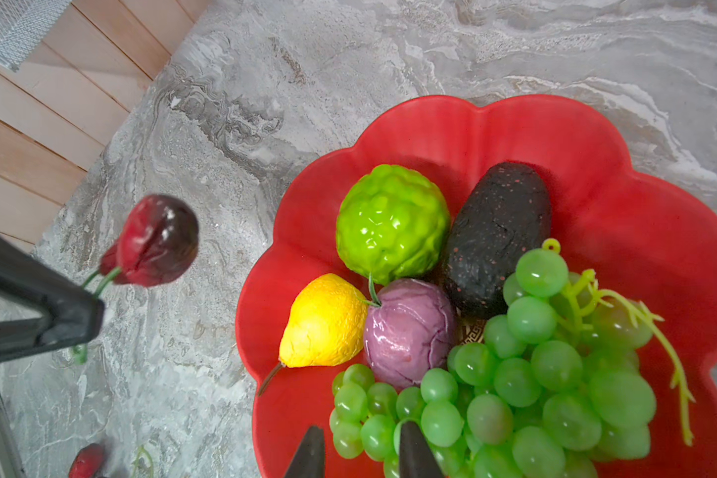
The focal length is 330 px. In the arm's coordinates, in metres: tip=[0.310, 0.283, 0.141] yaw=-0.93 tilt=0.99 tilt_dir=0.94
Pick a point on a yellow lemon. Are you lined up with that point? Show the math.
Yellow lemon: pixel (322, 339)
Spot straight below the gripper: (439, 432)
Offset right in the image ≈ -0.054 m
Offset up in the image ≈ 0.046 m
Image right, in the arm's axes = (cos(yaw), sin(yaw)) = (cos(-0.93), sin(-0.93)) = (0.598, -0.802)
Image up, in the arm's axes = (-sin(yaw), cos(yaw)) = (0.802, 0.598)
Move = offset right × image right + offset up × image up = -0.054 × (0.598, -0.802) + 0.046 × (0.802, 0.598) = (0.005, 0.071) m
Goal = tip + move = (0.310, 0.283) + (0.005, 0.071) = (0.315, 0.354) m
Length of the move = √(0.005² + 0.071²) = 0.071 m
Lined up (within 0.02 m)? 0.071 ≥ 0.02, so no
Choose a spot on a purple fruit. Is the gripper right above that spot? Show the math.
Purple fruit: pixel (411, 327)
Spot straight below the gripper: (439, 432)
Offset right in the image ≈ 0.001 m
Offset up in the image ≈ 0.047 m
Image right, in the arm's axes = (cos(yaw), sin(yaw)) = (cos(-0.93), sin(-0.93)) = (0.598, -0.802)
Image up, in the arm's axes = (-sin(yaw), cos(yaw)) = (0.802, 0.598)
Move = offset right × image right + offset up × image up = 0.001 × (0.598, -0.802) + 0.047 × (0.802, 0.598) = (0.038, 0.027) m
Goal = tip + move = (0.310, 0.283) + (0.038, 0.027) = (0.348, 0.310) m
Length of the move = √(0.038² + 0.027²) = 0.047 m
Lined up (within 0.02 m)? 0.047 ≥ 0.02, so no
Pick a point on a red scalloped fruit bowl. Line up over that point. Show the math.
Red scalloped fruit bowl: pixel (633, 228)
Spot straight below the gripper: (439, 432)
Offset right in the image ≈ 0.113 m
Offset up in the image ≈ 0.086 m
Image right, in the arm's axes = (cos(yaw), sin(yaw)) = (cos(-0.93), sin(-0.93)) = (0.598, -0.802)
Image up, in the arm's axes = (-sin(yaw), cos(yaw)) = (0.802, 0.598)
Move = offset right × image right + offset up × image up = 0.113 × (0.598, -0.802) + 0.086 × (0.802, 0.598) = (0.137, -0.039) m
Goal = tip + move = (0.310, 0.283) + (0.137, -0.039) = (0.447, 0.244) m
Length of the move = √(0.137² + (-0.039)²) = 0.142 m
Lined up already (within 0.02 m)? 0.142 ≥ 0.02, so no
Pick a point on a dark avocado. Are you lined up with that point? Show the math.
Dark avocado: pixel (501, 226)
Spot straight below the gripper: (439, 432)
Offset right in the image ≈ 0.052 m
Offset up in the image ≈ 0.090 m
Image right, in the arm's axes = (cos(yaw), sin(yaw)) = (cos(-0.93), sin(-0.93)) = (0.598, -0.802)
Image up, in the arm's axes = (-sin(yaw), cos(yaw)) = (0.802, 0.598)
Move = offset right × image right + offset up × image up = 0.052 × (0.598, -0.802) + 0.090 × (0.802, 0.598) = (0.103, 0.012) m
Goal = tip + move = (0.310, 0.283) + (0.103, 0.012) = (0.413, 0.295) m
Length of the move = √(0.103² + 0.012²) = 0.104 m
Lined up (within 0.02 m)? 0.104 ≥ 0.02, so no
